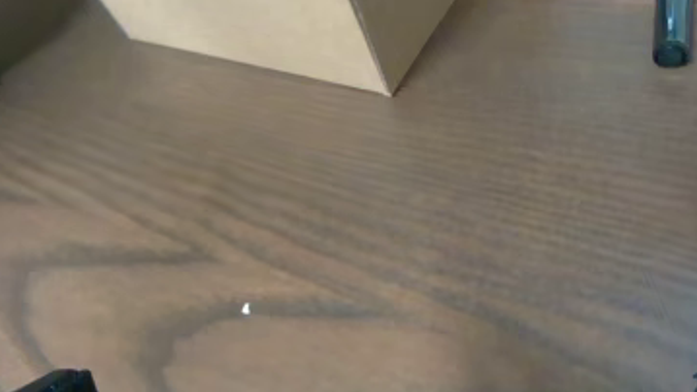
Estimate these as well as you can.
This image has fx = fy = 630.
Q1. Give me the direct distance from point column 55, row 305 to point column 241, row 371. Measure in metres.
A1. 0.104 m

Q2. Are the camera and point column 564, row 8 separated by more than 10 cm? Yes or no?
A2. Yes

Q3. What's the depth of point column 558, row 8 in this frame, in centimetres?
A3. 29.7 cm

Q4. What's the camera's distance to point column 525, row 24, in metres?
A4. 0.298 m

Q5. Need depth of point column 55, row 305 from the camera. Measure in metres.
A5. 0.287 m

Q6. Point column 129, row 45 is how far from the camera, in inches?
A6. 15.5 in

